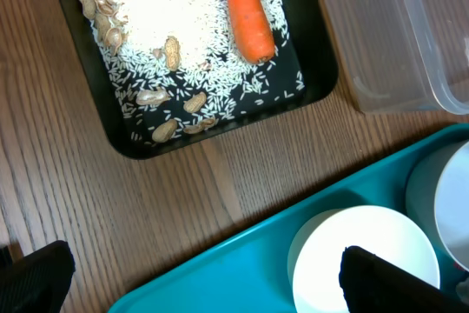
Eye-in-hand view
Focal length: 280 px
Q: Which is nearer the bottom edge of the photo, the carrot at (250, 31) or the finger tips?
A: the finger tips
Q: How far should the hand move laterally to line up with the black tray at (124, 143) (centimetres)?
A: 7 cm to the left
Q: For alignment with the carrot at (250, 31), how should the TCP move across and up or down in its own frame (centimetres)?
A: 3 cm to the right, 6 cm up
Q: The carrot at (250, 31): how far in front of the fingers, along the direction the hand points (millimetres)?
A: 176 mm
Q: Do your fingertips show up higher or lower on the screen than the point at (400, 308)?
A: higher
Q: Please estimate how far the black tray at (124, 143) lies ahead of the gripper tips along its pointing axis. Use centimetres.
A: 14 cm
